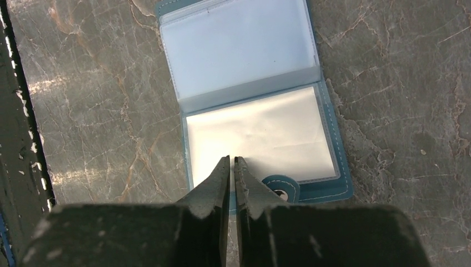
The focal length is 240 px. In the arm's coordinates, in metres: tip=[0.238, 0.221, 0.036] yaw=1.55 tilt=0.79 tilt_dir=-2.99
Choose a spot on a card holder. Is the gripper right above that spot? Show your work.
Card holder: pixel (252, 94)
Where the gripper would land: (239, 152)
Error right in the image ~ 0.011 m
Error up in the image ~ 0.041 m
Image right, in the arm's axes = (cos(yaw), sin(yaw)) = (cos(1.55), sin(1.55)) = (0.021, 1.000)
Image up, in the arm's axes = (-sin(yaw), cos(yaw)) = (-1.000, 0.021)
Move = error right * image right + error up * image up = 0.011 * (0.021, 1.000) + 0.041 * (-1.000, 0.021) = (-0.041, 0.012) m
New position = tip + move = (0.238, 0.221) + (-0.041, 0.012) = (0.197, 0.233) m
Length of the move = sqrt((-0.041)**2 + 0.012**2) = 0.043 m
Lined up (within 0.02 m)? 0.043 >= 0.02, so no
